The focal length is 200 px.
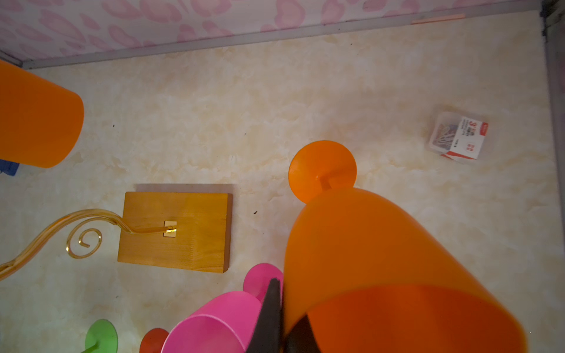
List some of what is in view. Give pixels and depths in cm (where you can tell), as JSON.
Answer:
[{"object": "cream marble-patterned table", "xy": [275, 106], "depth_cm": 35.3}, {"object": "smooth orange plastic wine glass", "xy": [367, 244]}]

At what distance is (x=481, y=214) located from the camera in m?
0.268

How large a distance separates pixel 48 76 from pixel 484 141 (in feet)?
3.023

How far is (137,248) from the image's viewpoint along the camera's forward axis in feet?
1.156

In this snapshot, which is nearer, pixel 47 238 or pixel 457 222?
pixel 47 238

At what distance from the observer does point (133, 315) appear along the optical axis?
360 millimetres

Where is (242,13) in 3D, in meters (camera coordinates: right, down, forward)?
(-0.072, -0.286, 0.366)

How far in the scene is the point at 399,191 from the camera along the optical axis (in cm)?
29.4

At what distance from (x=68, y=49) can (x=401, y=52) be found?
756 millimetres

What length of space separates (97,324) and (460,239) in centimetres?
62.6

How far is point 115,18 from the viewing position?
0.398m

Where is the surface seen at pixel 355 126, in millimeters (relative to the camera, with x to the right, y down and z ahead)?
(121, -77, 319)

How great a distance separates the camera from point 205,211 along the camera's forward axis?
33.3cm

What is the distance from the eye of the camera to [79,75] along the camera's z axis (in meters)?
0.474

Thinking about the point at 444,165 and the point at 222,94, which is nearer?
the point at 444,165

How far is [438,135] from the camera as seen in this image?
279 millimetres

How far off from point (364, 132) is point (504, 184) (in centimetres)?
19.2
